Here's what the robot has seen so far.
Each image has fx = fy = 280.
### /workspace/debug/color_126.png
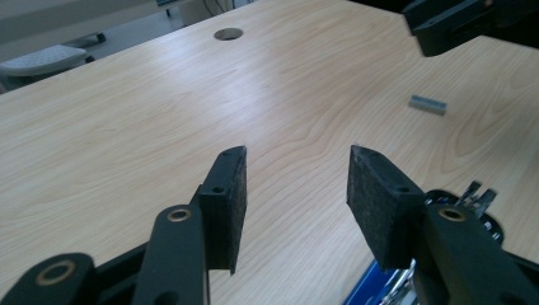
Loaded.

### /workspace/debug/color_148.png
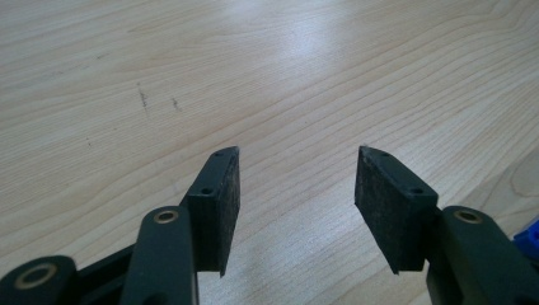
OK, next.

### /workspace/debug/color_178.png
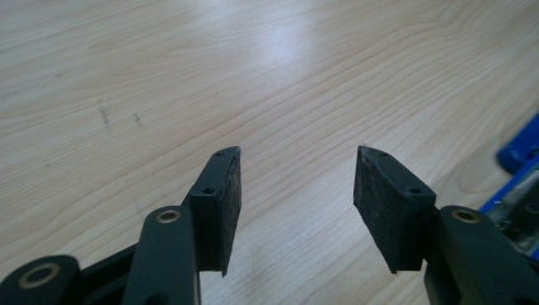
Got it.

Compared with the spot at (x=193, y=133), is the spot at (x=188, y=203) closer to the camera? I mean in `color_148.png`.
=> yes
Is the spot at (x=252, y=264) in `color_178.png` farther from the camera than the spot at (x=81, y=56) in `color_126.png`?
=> no
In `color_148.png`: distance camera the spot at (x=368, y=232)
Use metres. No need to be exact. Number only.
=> 0.14
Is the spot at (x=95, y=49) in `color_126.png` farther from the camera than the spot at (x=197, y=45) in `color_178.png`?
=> yes
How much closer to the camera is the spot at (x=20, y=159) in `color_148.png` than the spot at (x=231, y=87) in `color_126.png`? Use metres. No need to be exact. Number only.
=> 0.17
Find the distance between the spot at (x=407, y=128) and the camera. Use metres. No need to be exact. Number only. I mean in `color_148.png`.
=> 0.18
